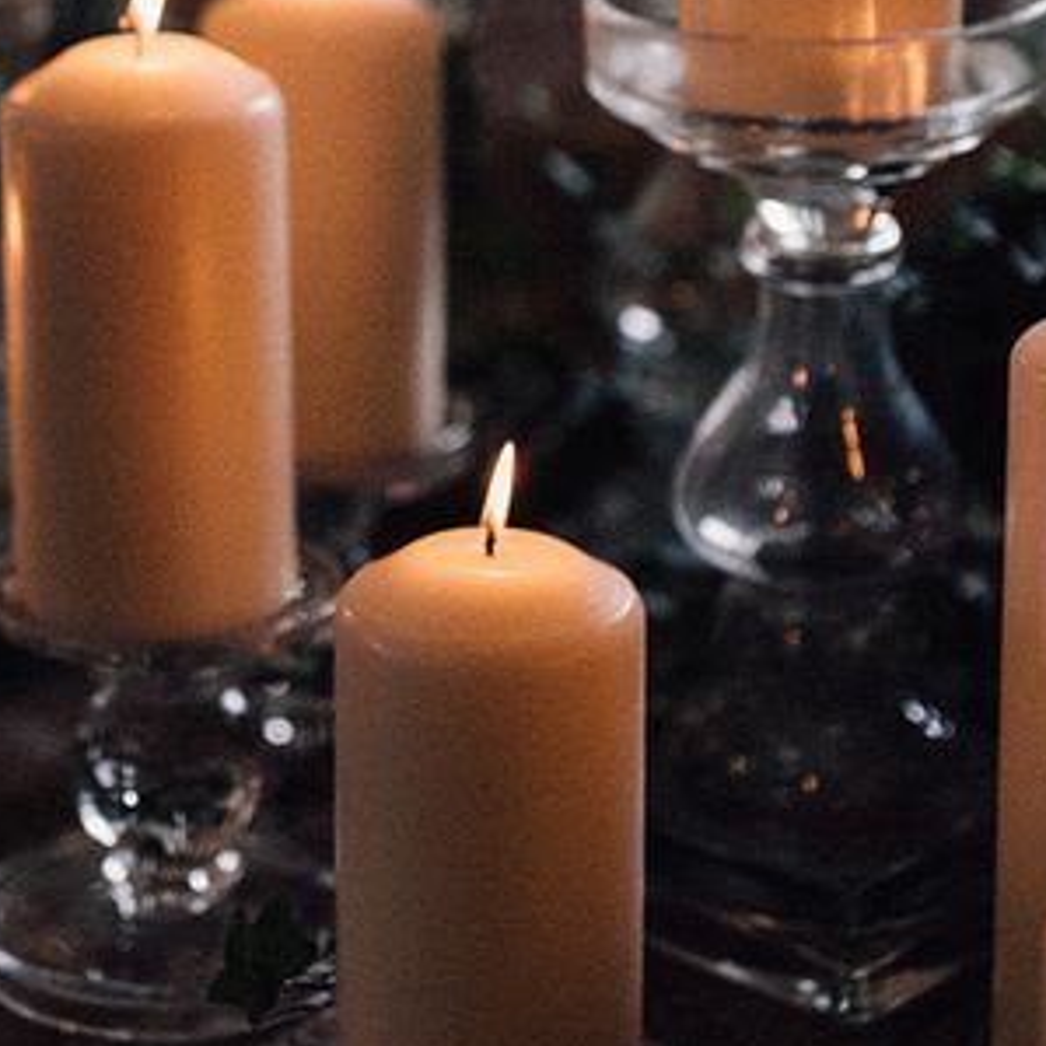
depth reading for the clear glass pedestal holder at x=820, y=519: 1.3 m
